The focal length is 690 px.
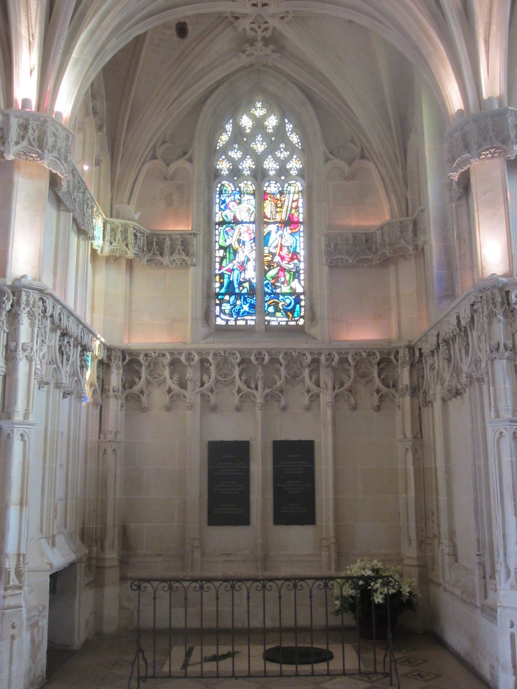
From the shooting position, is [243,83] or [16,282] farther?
[243,83]

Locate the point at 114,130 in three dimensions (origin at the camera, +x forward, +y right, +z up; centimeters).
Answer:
(1202, -251, 372)

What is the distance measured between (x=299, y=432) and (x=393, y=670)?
415 centimetres

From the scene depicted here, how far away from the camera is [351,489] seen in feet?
36.9

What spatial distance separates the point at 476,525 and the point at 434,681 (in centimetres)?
179

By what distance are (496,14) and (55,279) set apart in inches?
252

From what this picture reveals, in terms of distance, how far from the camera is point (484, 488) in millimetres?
7910

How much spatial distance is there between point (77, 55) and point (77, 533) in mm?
6422

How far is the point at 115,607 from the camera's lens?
414 inches

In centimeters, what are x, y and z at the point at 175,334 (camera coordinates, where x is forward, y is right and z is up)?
(1188, -142, 17)

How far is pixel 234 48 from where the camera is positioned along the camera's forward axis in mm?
12055

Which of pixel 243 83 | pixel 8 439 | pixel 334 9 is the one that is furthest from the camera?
pixel 243 83

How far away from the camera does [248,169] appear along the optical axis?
41.5 ft

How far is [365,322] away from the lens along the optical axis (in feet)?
39.1

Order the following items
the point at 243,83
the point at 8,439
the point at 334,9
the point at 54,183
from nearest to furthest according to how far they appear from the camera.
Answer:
the point at 8,439 → the point at 54,183 → the point at 334,9 → the point at 243,83

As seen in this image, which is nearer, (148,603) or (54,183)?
(54,183)

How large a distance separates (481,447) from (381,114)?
6.50 m

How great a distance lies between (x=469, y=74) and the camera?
27.6 feet

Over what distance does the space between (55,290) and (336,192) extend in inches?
219

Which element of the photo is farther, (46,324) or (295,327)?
(295,327)

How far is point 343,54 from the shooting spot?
1177 cm

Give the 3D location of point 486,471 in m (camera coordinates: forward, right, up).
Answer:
(7.89, 2.60, -1.44)

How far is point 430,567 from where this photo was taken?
10.3 meters
